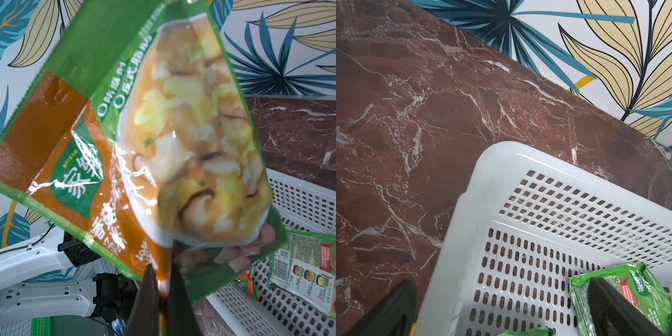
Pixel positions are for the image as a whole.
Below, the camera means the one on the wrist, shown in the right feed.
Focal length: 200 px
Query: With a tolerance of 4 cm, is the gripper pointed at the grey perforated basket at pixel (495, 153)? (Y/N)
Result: Y
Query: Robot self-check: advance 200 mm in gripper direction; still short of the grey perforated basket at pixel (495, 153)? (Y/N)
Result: N
